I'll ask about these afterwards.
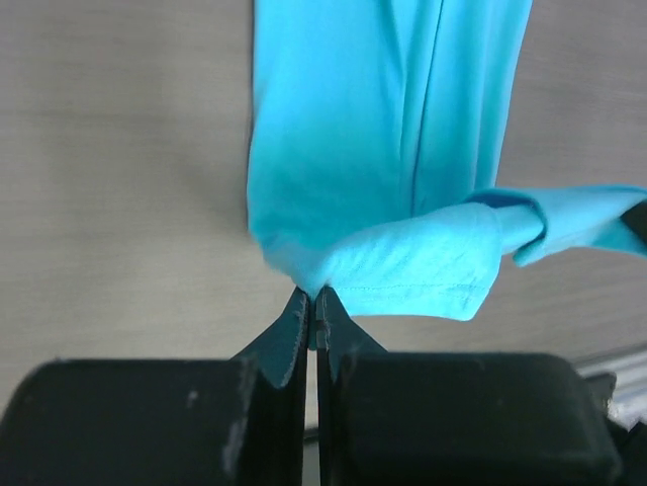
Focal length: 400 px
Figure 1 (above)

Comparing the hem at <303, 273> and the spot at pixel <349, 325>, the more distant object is the hem at <303, 273>.
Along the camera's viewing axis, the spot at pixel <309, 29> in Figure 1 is 23.7 centimeters out.
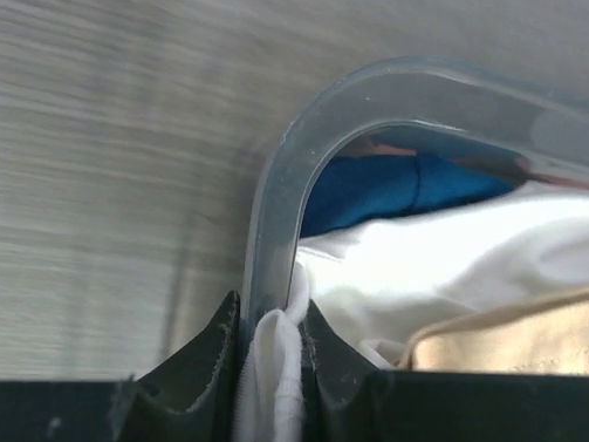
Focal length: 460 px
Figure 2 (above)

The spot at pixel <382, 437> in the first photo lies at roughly 3.0 centimeters from the camera.
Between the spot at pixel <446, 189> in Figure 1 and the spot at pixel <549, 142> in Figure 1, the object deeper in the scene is the spot at pixel <549, 142> in Figure 1.
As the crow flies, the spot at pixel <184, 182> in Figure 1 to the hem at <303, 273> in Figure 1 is 12.2 centimeters.
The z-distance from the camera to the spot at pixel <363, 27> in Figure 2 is 18.8 centimeters.
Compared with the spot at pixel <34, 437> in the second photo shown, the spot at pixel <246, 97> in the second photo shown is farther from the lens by 15.2 centimeters.
